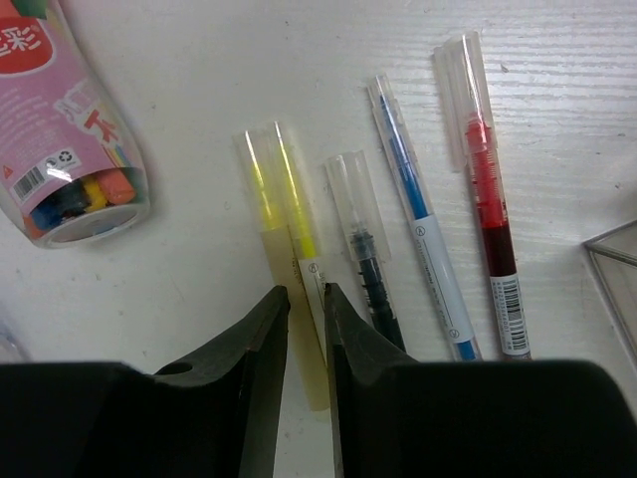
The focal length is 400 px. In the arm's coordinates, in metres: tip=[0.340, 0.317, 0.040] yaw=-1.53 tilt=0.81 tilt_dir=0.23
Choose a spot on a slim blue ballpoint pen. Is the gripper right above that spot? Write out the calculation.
Slim blue ballpoint pen: at (399, 149)
Going straight down, the gripper lands at: (311, 288)
Offset right in the picture ≈ 0.035 m
Offset up in the picture ≈ 0.053 m
Picture right, in the arm's axes = (cos(yaw), sin(yaw)) = (cos(-1.53), sin(-1.53)) = (0.041, -0.999)
Picture up, in the arm's axes = (-sin(yaw), cos(yaw)) = (0.999, 0.041)
Move = offset right × picture right + offset up × picture up = 0.035 × (0.041, -0.999) + 0.053 × (0.999, 0.041) = (0.054, -0.033) m
Goal = tip + move = (0.340, 0.317) + (0.054, -0.033) = (0.394, 0.284) m
Distance to move = √(0.054² + (-0.033)²) = 0.063 m
Lined up (within 0.02 m)? 0.063 ≥ 0.02, so no
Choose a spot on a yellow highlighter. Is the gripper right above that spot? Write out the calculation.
Yellow highlighter: at (253, 144)
Going straight down, the gripper lands at: (311, 288)
Offset right in the picture ≈ -0.022 m
Offset up in the picture ≈ 0.057 m
Picture right, in the arm's axes = (cos(yaw), sin(yaw)) = (cos(-1.53), sin(-1.53)) = (0.041, -0.999)
Picture up, in the arm's axes = (-sin(yaw), cos(yaw)) = (0.999, 0.041)
Move = offset right × picture right + offset up × picture up = -0.022 × (0.041, -0.999) + 0.057 × (0.999, 0.041) = (0.056, 0.024) m
Goal = tip + move = (0.340, 0.317) + (0.056, 0.024) = (0.396, 0.341) m
Distance to move = √(0.056² + 0.024²) = 0.061 m
Lined up (within 0.02 m)? 0.061 ≥ 0.02, so no
